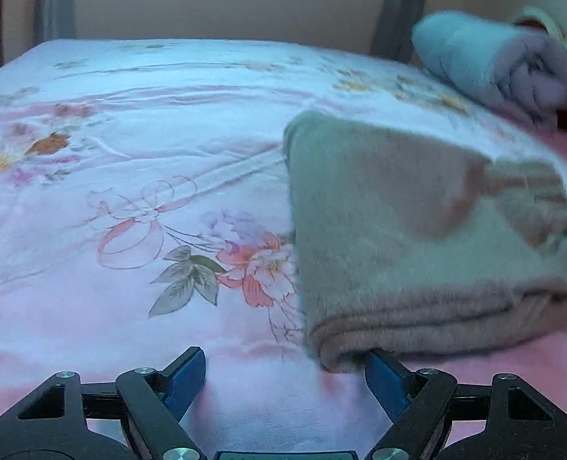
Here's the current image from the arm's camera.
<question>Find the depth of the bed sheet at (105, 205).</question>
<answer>From where the picture was taken, the bed sheet at (105, 205) is about 24.2 centimeters away.</answer>
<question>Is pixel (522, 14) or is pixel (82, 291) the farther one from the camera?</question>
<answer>Comparing pixel (522, 14) with pixel (82, 291), the object at greater depth is pixel (522, 14).</answer>
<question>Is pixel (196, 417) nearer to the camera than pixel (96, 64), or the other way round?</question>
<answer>The nearer to the camera, of pixel (96, 64) and pixel (196, 417), is pixel (196, 417).</answer>
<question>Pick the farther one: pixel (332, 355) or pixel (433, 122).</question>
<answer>For pixel (332, 355) versus pixel (433, 122), the deeper object is pixel (433, 122).</answer>
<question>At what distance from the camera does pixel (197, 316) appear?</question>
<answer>From the lens, pixel (197, 316) is about 17.3 centimeters away.</answer>
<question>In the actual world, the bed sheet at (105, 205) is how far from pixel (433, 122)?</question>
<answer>Straight-line distance, the bed sheet at (105, 205) to pixel (433, 122): 55.2 centimeters.</answer>
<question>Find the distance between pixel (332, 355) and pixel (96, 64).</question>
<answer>The Euclidean distance from pixel (332, 355) to pixel (96, 64) measures 75.6 centimeters.</answer>
